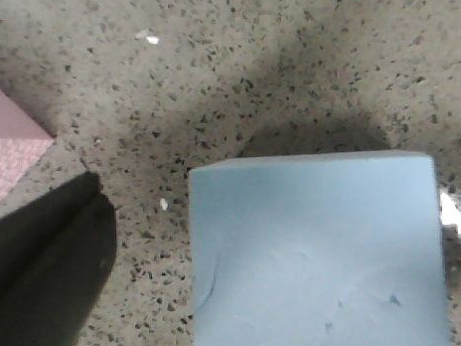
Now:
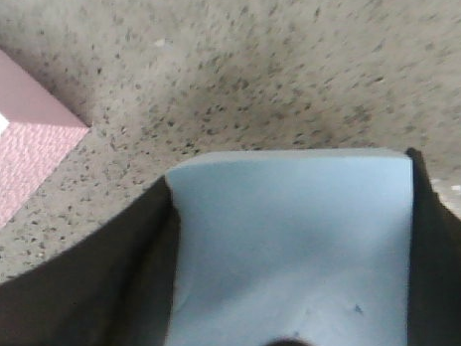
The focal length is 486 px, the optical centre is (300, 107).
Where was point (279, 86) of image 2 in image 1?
[292, 87]
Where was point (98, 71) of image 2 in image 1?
[67, 68]
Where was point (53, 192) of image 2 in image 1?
hidden
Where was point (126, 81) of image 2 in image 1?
[101, 80]
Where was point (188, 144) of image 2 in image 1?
[177, 160]
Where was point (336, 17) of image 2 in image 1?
[363, 2]
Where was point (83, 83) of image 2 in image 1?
[48, 82]
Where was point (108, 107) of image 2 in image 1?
[78, 113]
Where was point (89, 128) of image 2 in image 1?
[54, 139]
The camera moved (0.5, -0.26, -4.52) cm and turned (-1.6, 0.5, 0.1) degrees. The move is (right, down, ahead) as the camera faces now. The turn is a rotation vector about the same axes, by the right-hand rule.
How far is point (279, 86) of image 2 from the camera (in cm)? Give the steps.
Same point in image 1: (292, 87)
Lens distortion: small
With the camera's turn undone = (292, 87) rotated by (1.6, -0.5, -0.1) degrees = (288, 73)
Disparity in y = 73 - 86 = -13 px
Pixels from centre = 73 - 107 = -34 px
Depth = (focal length * move down - pixels from centre * move ahead) / disparity = (486 * (-0.26) - (-34) * (-4.52)) / (-13) = (-126.36 - 153.68) / (-13) = -280.04 / (-13) = 21.5 cm
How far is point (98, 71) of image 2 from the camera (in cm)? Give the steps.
Same point in image 1: (67, 68)
Lens distortion: small
With the camera's turn undone = (67, 68) rotated by (1.6, -0.5, -0.1) degrees = (61, 55)
Disparity in x = 61 - 98 = -37 px
Pixels from centre = 61 - 300 = -239 px
Depth = (focal length * move right - pixels from centre * move ahead) / disparity = (486 * 0.5 - (-239) * (-4.52)) / (-37) = (243 - 1080.28) / (-37) = -837.28 / (-37) = 22.6 cm
